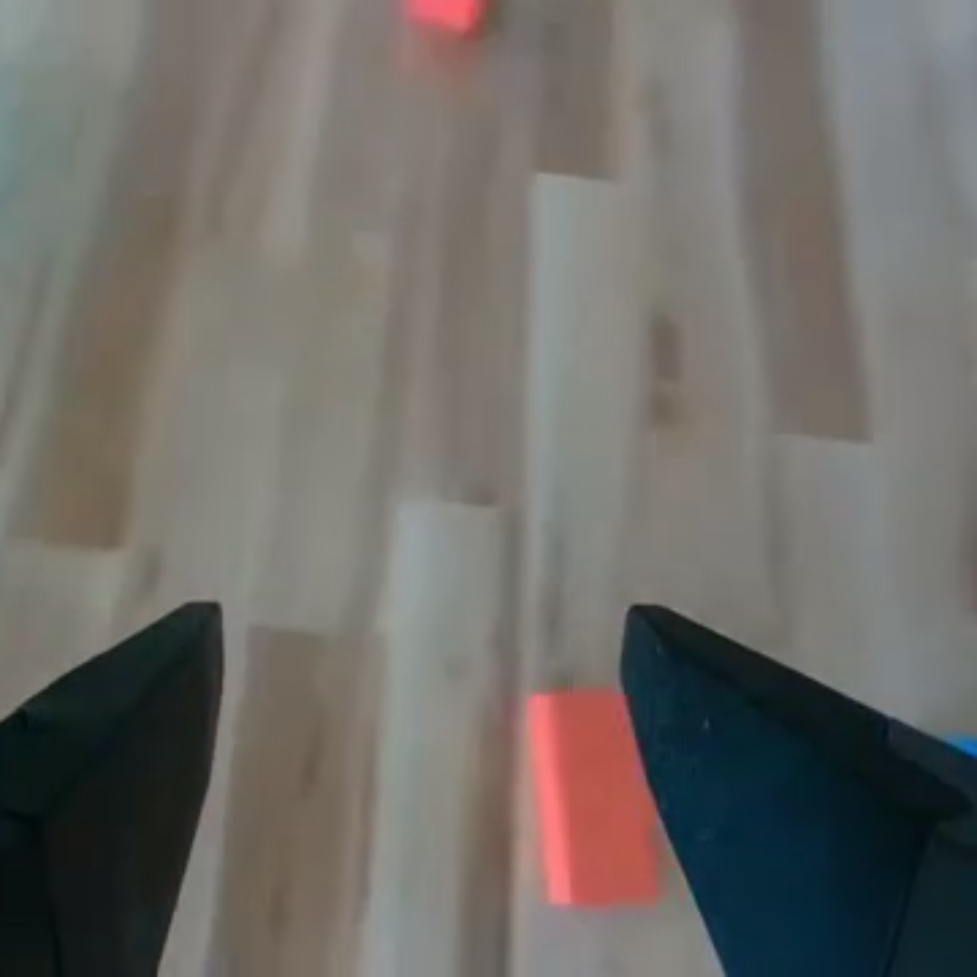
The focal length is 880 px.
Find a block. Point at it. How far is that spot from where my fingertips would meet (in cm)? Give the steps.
Where the fingertips would meet: pixel (440, 650), depth ~ 11.0 cm
Block: pixel (590, 788), depth ~ 25.8 cm
Ahead = object depth - fingertip depth = 25.8 - 11.0 = 14.8 cm
Right of the fingertips ~ 5.8 cm
Down from the fingertips ~ 6.7 cm
Straight-line distance = sqrt(ahead**2 + right**2 + down**2) = sqrt(14.8**2 + 5.8**2 + 6.7**2) = 17.3 cm
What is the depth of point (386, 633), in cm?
28.0
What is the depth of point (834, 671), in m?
0.290
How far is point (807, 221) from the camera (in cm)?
35.3
